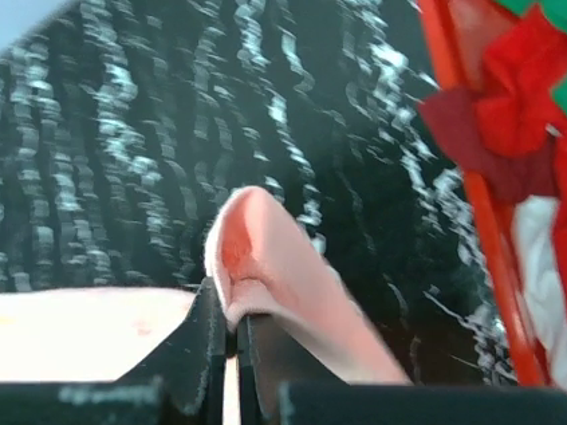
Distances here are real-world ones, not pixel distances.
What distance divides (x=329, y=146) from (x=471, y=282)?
18.7 centimetres

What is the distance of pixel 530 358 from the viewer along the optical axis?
1.207 ft

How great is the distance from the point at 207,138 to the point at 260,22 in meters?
0.147

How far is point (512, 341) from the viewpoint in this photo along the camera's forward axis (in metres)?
0.372

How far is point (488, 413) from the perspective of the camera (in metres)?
0.034

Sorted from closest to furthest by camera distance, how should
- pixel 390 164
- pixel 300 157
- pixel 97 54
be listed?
pixel 390 164, pixel 300 157, pixel 97 54

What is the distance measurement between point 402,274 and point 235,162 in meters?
0.219

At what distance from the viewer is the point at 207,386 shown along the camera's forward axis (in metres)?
0.075

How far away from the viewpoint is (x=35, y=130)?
29.04 inches

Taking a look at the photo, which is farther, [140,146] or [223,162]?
[140,146]

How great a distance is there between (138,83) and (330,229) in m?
0.330

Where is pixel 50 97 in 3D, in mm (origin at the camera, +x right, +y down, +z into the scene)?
(-339, -168, 737)

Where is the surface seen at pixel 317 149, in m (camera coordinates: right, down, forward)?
(0.033, -0.064, 0.544)

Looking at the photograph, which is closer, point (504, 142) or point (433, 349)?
point (504, 142)

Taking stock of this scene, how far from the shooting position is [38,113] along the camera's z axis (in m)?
0.742

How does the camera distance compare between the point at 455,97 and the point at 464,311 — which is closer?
the point at 455,97

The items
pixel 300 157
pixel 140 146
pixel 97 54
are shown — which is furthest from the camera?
pixel 97 54

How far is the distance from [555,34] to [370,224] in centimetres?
21.1

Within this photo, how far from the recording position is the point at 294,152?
21.80 inches

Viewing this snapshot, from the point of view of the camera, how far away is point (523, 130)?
1.397ft

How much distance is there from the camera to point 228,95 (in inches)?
23.77

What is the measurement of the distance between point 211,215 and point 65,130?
0.933ft

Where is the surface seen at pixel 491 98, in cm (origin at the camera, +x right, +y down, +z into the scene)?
(16.3, -9.0, 43.0)
